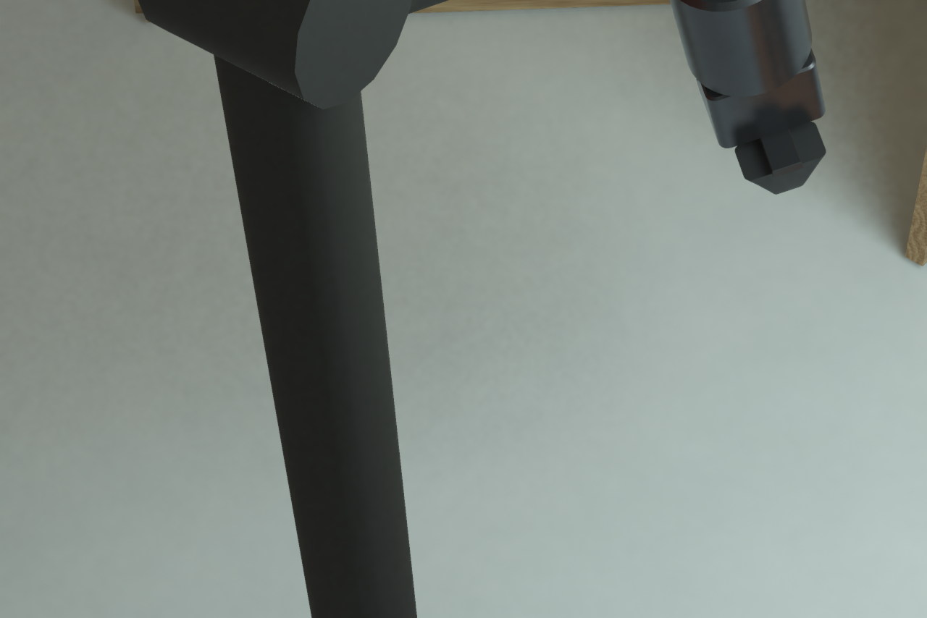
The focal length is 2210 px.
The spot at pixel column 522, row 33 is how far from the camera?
1.66 metres

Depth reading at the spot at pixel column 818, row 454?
1.38 metres

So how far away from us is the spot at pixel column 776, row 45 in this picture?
1.07 metres

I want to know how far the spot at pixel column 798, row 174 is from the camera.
1.15 metres

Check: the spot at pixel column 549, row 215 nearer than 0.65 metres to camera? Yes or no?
no

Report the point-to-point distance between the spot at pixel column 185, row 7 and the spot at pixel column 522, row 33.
0.97 metres

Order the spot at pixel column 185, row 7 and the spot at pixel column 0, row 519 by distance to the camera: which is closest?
the spot at pixel column 185, row 7

